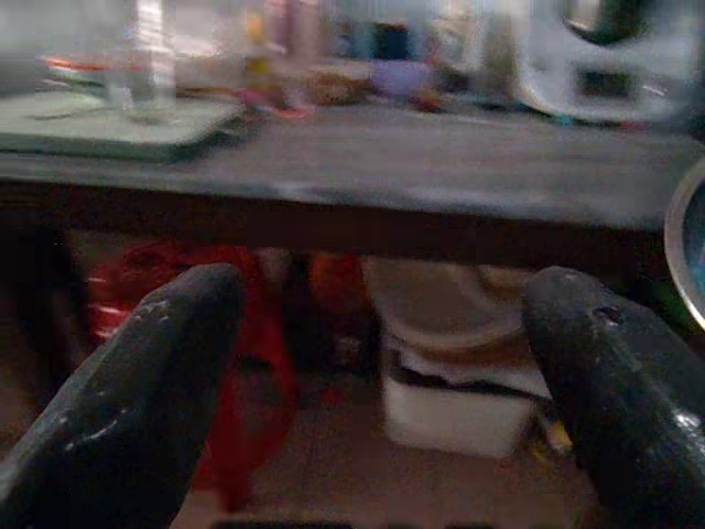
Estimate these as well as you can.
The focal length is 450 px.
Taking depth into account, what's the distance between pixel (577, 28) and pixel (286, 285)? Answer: Approx. 77.5cm
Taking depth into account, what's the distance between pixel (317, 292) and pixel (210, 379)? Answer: Approx. 97.3cm
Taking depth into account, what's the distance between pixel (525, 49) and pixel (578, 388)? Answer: Approx. 82.0cm
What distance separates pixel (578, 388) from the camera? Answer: Approx. 7.7cm
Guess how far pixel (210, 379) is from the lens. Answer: Approx. 7.9cm
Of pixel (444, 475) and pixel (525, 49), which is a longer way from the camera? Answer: Pixel (444, 475)
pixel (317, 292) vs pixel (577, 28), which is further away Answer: Pixel (317, 292)
